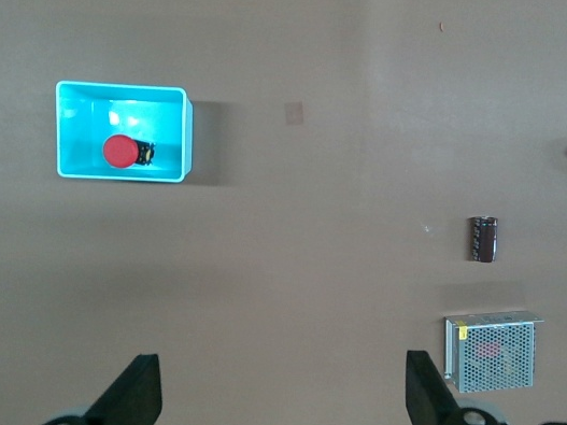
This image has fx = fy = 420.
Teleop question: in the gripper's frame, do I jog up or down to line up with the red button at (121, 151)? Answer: Up.
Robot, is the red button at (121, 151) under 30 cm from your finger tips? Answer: No.
